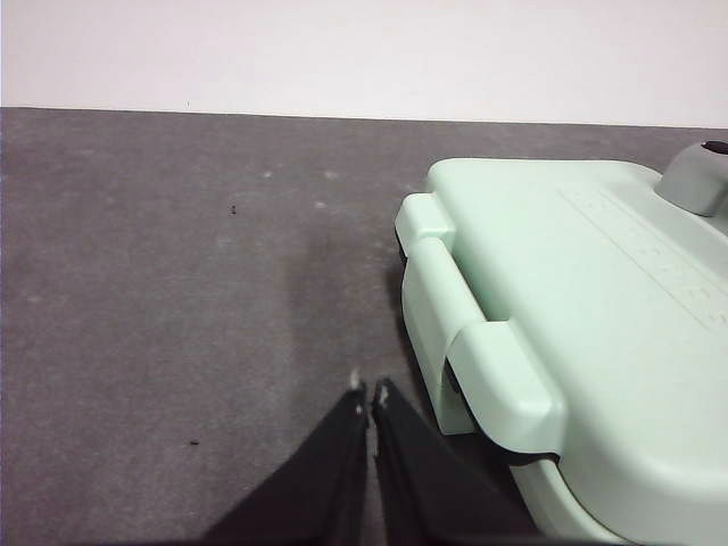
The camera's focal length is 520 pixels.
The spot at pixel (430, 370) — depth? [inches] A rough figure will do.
10 in
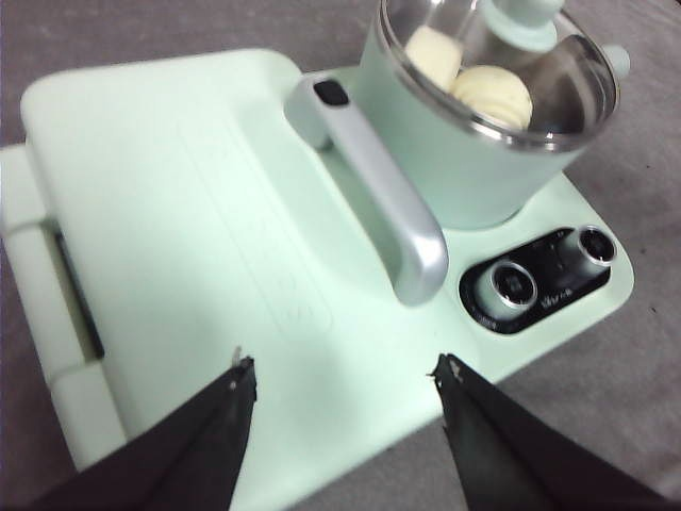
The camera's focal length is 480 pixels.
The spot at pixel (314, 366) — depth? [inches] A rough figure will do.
9 in
